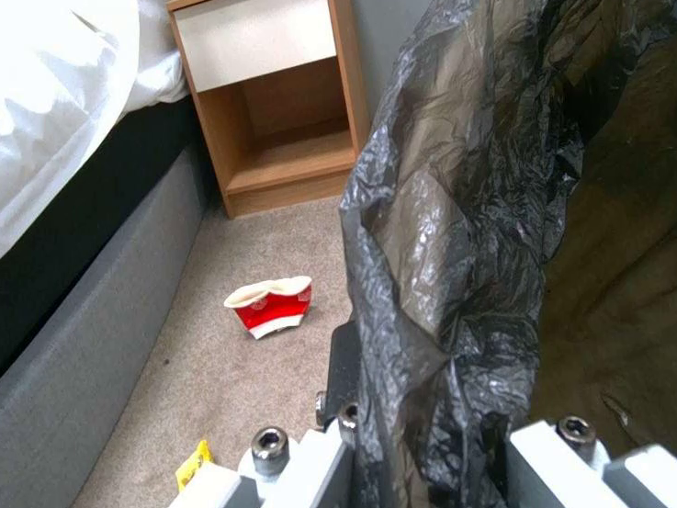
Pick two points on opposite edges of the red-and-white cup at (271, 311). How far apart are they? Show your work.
True size ≈ 8.1 cm
Edges: (265, 281), (276, 330)
Size in the image = √((276 − 265)² + (330 − 281)²) = 50 px
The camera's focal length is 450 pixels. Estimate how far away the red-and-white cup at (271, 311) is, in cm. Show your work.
Distance from the camera = focal length × true size / size in the image = 450 × 8.1 / 50 = 72.9 cm
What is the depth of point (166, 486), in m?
0.632
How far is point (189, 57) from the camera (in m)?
0.991
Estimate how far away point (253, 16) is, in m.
0.945
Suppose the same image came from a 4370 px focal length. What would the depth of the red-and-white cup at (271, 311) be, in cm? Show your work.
Distance from the camera = focal length × true size / size in the image = 4370 × 8.1 / 50 = 707.9 cm
